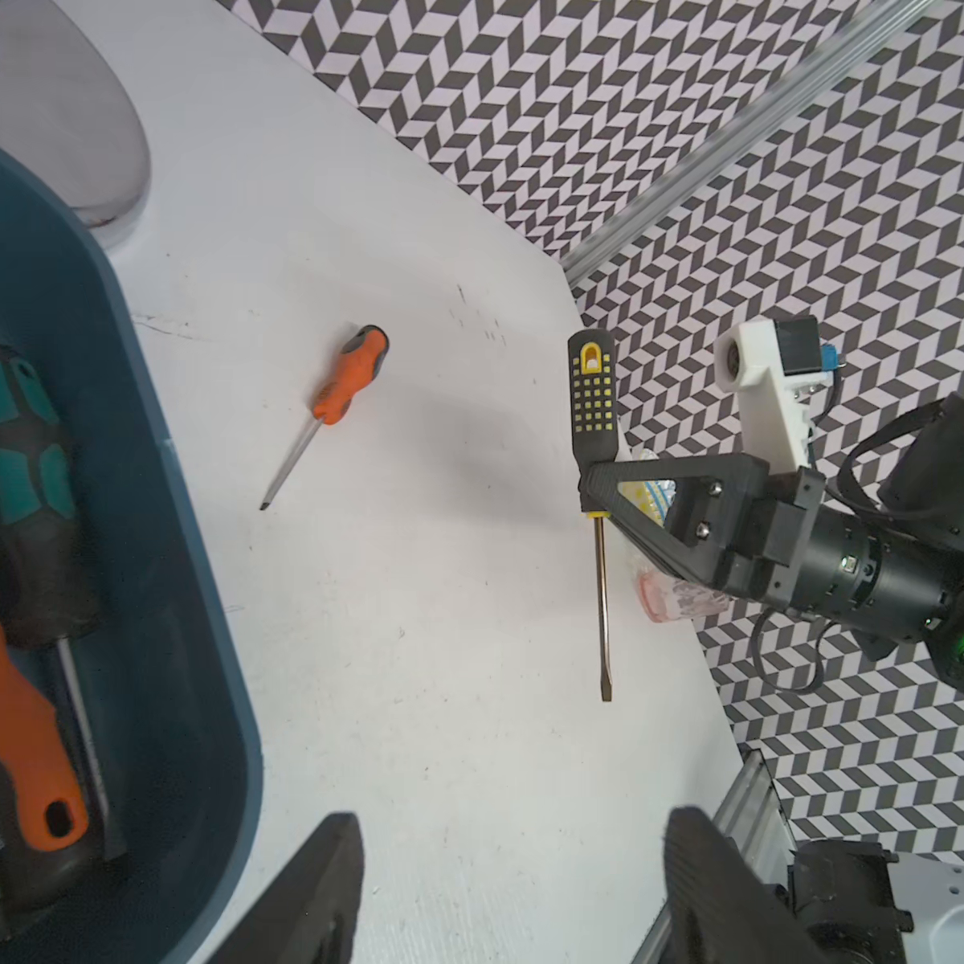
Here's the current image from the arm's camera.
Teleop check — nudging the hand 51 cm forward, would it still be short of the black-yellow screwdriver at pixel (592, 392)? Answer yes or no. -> No
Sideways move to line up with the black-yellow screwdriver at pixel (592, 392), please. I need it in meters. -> 0.060 m to the right
